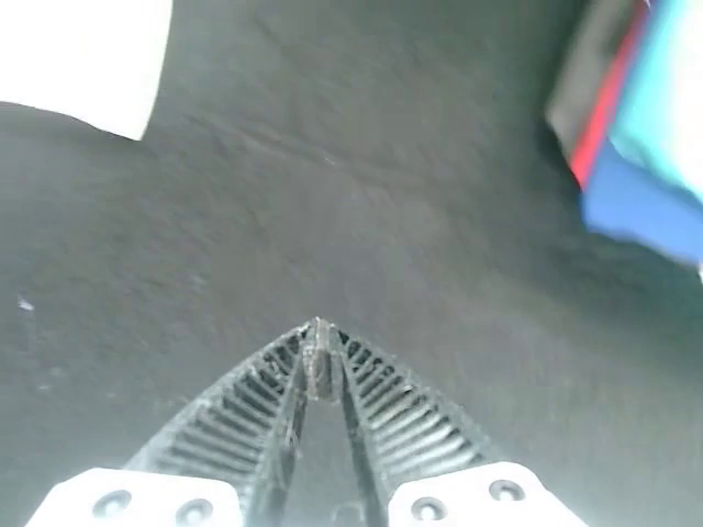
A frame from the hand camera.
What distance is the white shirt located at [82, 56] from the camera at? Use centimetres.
21.7 centimeters
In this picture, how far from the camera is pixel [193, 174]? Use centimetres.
22.1 centimeters
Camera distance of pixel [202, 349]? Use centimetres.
21.7 centimeters
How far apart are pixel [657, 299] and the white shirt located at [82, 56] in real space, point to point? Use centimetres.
28.5 centimeters
